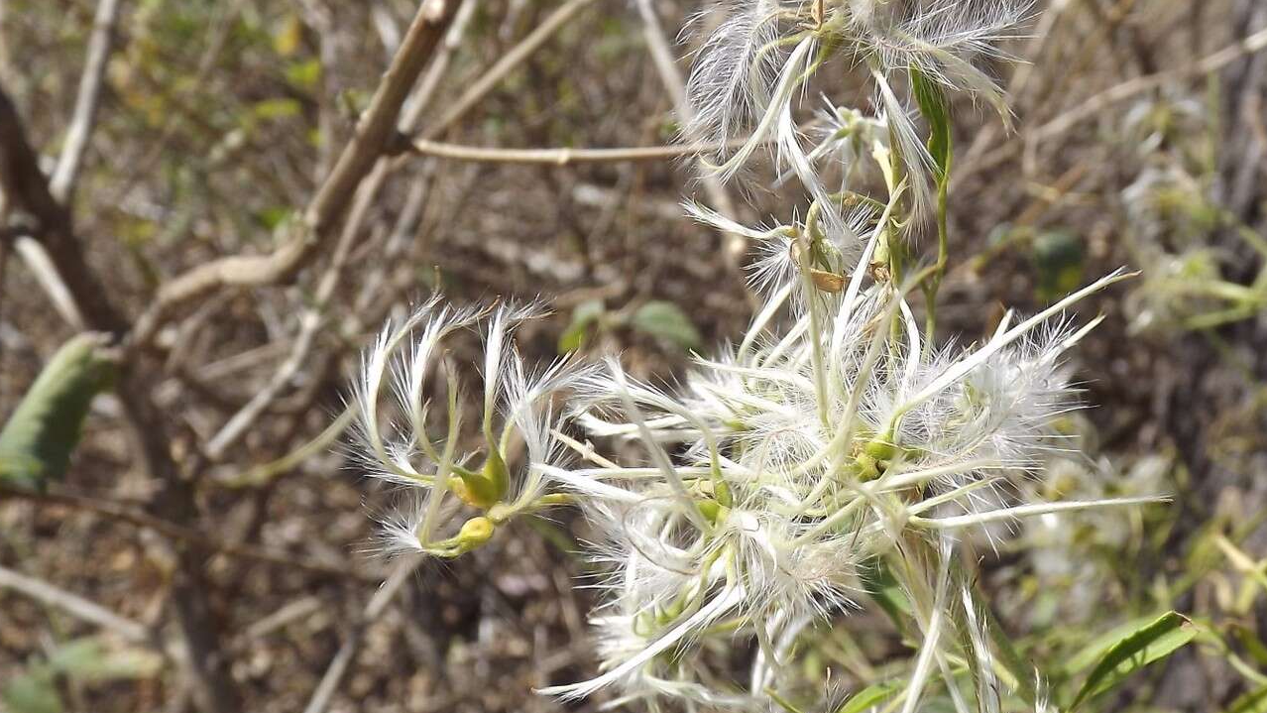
Prompt: Estimate the green leaflet near <49, 417>'s real width, not how big it looks in the image. Report lengths in centimeters.
Response: The width across the green leaflet near <49, 417> works out to 1.3 centimeters.

Prompt: Before I go further, how long is the green leaflet near <49, 417>? Report lengths in centimeters.
Response: The length of the green leaflet near <49, 417> is about 3.0 centimeters.

